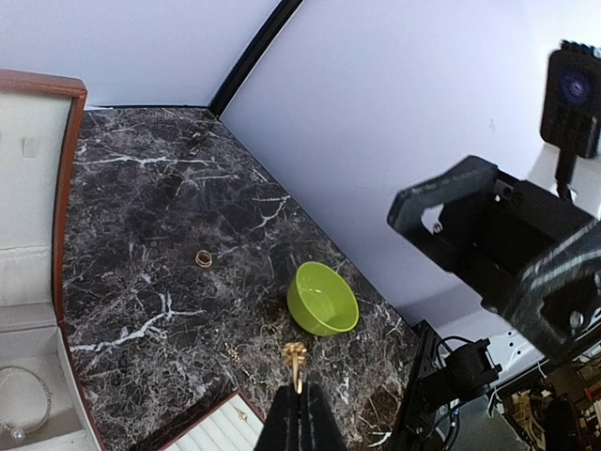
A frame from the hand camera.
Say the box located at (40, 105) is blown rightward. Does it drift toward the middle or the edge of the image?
the middle
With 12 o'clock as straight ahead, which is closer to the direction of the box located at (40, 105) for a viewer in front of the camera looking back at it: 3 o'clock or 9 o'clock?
3 o'clock
